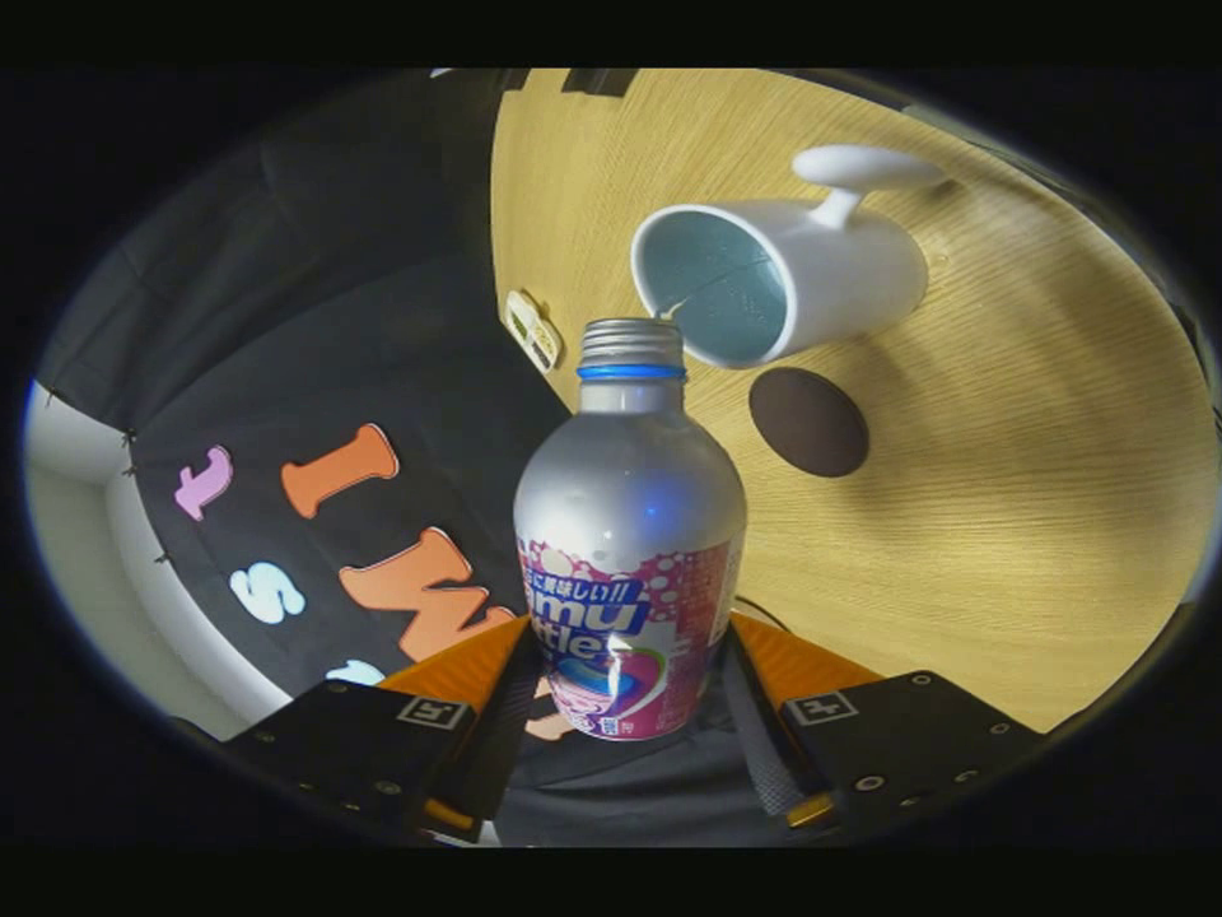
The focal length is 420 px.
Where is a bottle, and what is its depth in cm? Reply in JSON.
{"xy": [630, 498], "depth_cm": 9.4}
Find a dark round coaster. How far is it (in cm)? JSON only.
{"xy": [805, 415], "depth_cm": 22.3}
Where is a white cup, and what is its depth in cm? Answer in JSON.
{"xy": [793, 275], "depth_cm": 9.3}
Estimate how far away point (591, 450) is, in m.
0.100
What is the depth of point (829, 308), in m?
0.104
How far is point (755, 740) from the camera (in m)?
0.077
